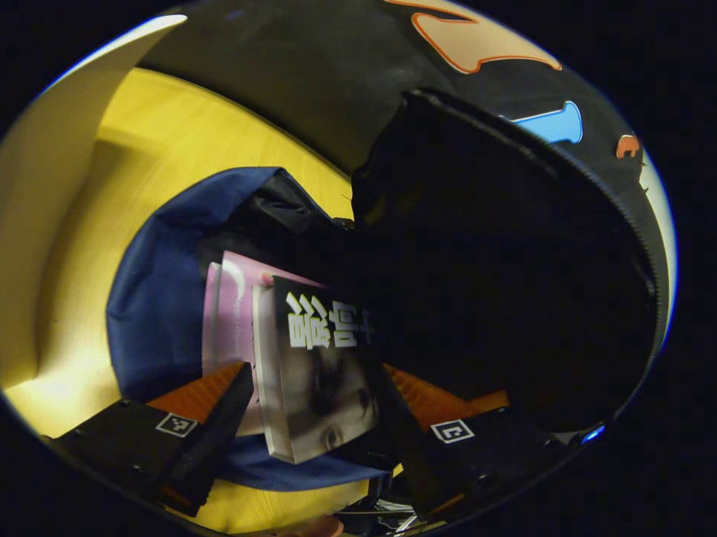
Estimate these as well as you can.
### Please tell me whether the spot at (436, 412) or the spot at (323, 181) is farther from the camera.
spot at (323, 181)

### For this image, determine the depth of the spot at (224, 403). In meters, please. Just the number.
0.084

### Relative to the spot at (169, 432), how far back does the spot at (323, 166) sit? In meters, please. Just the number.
0.418

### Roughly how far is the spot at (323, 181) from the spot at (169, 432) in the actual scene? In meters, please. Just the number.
0.476

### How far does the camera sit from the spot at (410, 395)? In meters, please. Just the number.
0.104

